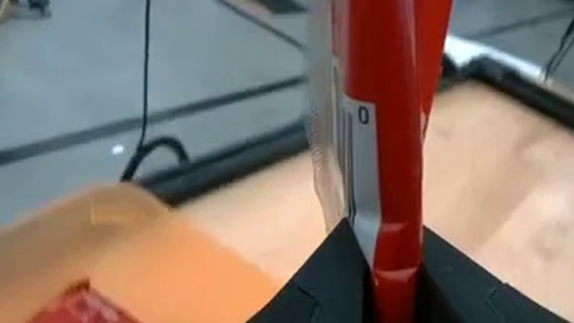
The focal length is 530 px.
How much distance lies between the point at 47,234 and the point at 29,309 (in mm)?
34

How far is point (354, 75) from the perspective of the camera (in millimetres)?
74

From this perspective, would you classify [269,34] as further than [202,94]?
Yes

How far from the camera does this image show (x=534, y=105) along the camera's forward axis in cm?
68.6

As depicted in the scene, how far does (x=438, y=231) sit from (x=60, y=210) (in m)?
0.273

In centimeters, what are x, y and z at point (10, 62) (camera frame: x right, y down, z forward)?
(-109.1, -39.5, 215.1)

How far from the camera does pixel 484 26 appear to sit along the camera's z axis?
4.422 metres

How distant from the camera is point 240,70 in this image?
262.3 cm

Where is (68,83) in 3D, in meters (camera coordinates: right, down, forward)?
(-0.855, -0.310, 2.127)

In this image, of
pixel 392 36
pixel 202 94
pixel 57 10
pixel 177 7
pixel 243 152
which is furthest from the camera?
pixel 177 7

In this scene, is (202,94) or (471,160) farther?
(202,94)

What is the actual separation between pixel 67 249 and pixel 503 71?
2.168 ft

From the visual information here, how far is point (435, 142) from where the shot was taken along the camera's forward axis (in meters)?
0.526

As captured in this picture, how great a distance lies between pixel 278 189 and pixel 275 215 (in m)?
0.032

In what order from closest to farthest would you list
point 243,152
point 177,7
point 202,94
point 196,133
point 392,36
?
point 392,36 < point 243,152 < point 196,133 < point 202,94 < point 177,7

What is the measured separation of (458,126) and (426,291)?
0.534m

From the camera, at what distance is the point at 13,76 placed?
206.7cm

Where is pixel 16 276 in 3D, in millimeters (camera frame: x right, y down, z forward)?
(-113, 49, 230)

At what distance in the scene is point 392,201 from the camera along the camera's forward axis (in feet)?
0.249

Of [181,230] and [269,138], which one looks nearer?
[181,230]

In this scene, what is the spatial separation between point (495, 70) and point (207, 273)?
2.017 feet

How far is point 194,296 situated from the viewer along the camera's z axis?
25.4 cm

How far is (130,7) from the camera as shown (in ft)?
9.720
